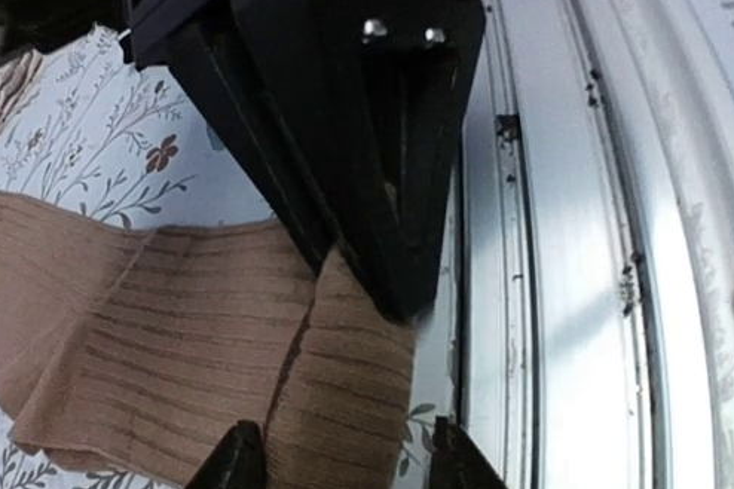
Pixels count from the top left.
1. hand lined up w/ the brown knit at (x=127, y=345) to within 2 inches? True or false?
False.
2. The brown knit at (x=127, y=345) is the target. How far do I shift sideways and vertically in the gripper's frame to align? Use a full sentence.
The in-plane displacement from the gripper axis to the brown knit at (x=127, y=345) amounts to 7.1 centimeters left and 2.2 centimeters down.
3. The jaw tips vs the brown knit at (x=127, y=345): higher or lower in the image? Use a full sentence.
The jaw tips are lower in the image.
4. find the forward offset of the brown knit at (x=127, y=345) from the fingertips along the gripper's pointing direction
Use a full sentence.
Depth-wise, along the approach, the brown knit at (x=127, y=345) lies in front of the fingers by 5.0 centimeters.
